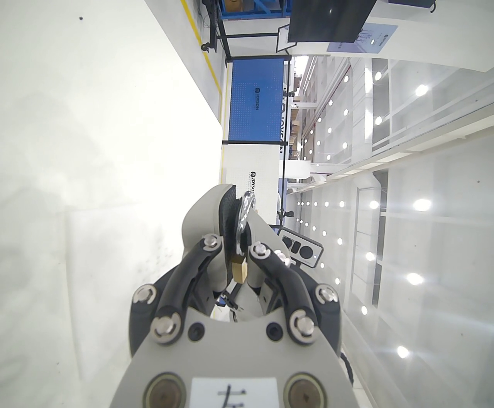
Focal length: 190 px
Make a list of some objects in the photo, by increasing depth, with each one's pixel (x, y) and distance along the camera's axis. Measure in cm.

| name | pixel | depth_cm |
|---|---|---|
| black monitor | [311, 21] | 190.4 |
| cardboard box | [230, 5] | 217.9 |
| blue metal rack | [261, 9] | 222.9 |
| blue pegboard panel | [256, 96] | 314.9 |
| white pegboard panel | [254, 167] | 322.1 |

